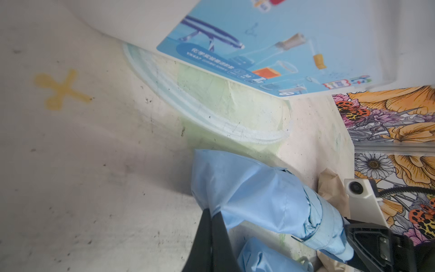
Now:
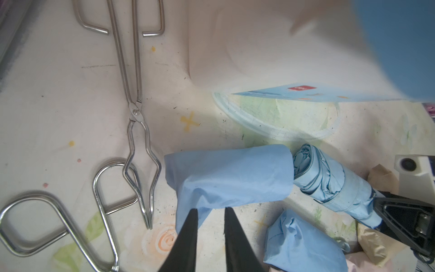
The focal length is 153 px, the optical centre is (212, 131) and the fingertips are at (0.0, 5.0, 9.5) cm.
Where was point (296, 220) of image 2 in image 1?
[264, 255]
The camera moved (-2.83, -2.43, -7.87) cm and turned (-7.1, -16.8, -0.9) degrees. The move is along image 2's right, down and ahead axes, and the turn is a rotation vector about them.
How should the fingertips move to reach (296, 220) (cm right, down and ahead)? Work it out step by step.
In image 1: (264, 255)
Lens distortion: small
Corrected for the turn = (264, 255) rotated by (7.1, 16.8, 0.9) degrees = (311, 243)
Parallax in y = 243 - 220 = 23 px
Pixels from centre = 243 - 131 = 112 px
Depth = (focal length * move down - pixels from centre * move ahead) / parallax = (153 * (-2.43) - 112 * (-7.87)) / 23 = (-371.79 - (-881.44)) / 23 = 509.65 / 23 = 22.2 cm
Right of the camera: about 12.2 cm
Down from the camera: about 12.2 cm
Offset = (right, down, depth) - fingertips = (12.2, 12.2, 22.2) - (0.0, 5.0, 9.5) = (12.2, 7.2, 12.7) cm
Is that point where the fingertips would close? no
